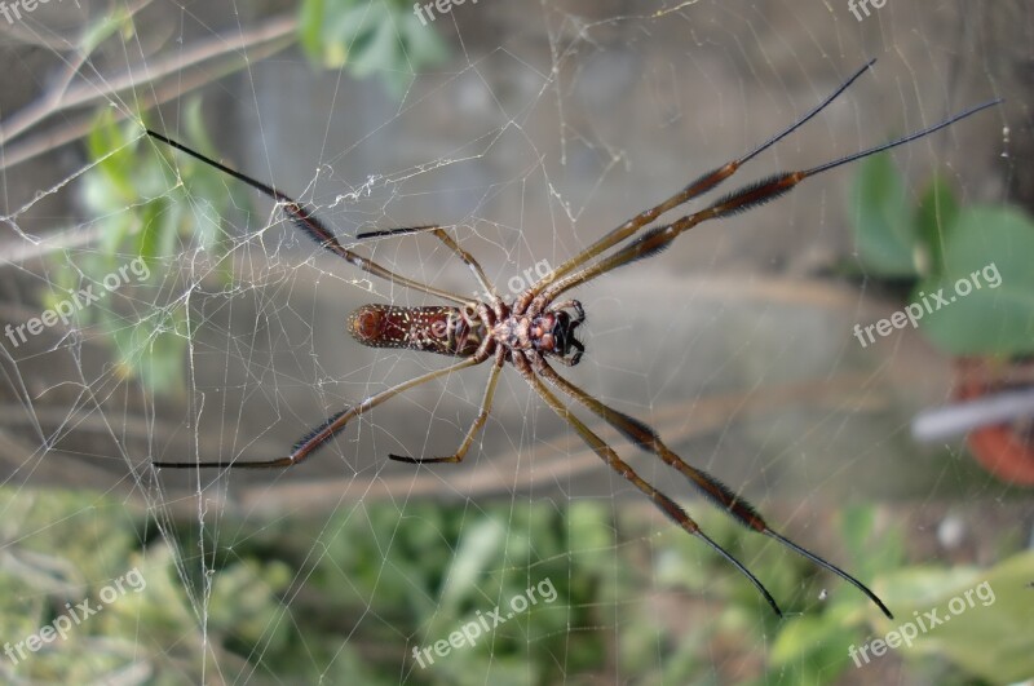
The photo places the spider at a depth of sixteen centimetres.
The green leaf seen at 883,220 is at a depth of twenty centimetres.
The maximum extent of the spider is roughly thirteen centimetres.
